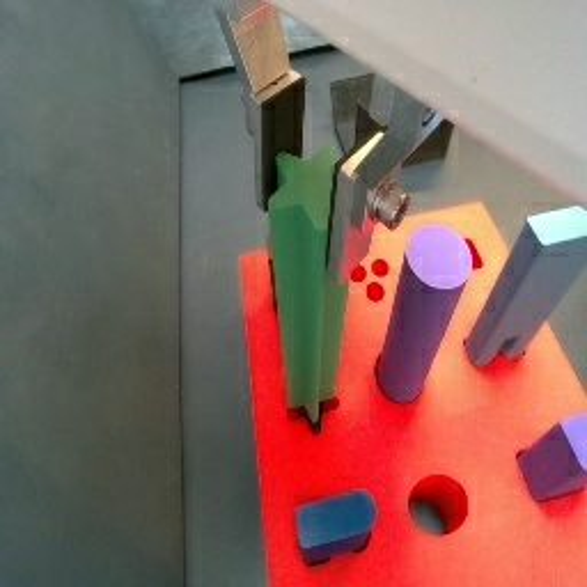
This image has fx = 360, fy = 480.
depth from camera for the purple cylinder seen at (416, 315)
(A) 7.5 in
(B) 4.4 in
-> A
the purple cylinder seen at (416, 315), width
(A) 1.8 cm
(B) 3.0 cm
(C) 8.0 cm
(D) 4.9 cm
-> B
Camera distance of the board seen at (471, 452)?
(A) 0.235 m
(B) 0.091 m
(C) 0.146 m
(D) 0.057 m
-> A
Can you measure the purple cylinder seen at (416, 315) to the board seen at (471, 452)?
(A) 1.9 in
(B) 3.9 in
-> B
